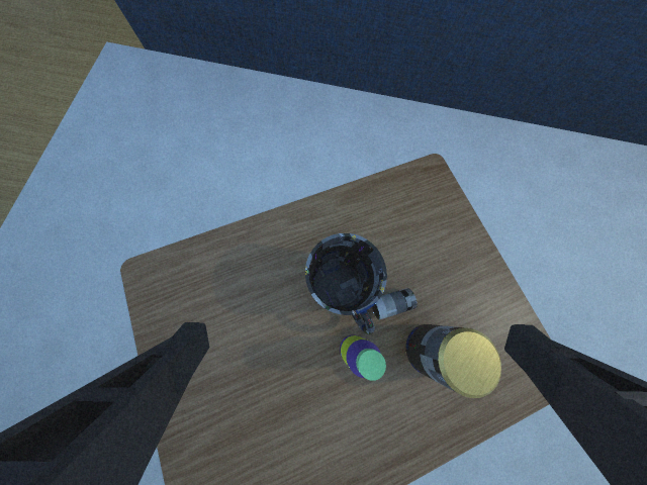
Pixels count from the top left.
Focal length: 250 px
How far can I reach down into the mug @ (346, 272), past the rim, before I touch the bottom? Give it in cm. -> 10.9
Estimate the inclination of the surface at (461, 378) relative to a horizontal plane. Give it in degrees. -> 0
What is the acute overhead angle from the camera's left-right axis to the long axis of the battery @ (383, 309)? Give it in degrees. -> 16
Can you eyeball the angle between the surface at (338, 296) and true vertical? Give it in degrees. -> 90
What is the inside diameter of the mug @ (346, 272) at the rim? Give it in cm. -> 9.0
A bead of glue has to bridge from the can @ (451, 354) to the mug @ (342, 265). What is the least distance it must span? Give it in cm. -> 6.9
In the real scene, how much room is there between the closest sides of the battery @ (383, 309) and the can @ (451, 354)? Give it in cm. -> 2.7
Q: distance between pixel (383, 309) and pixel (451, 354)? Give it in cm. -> 10.6
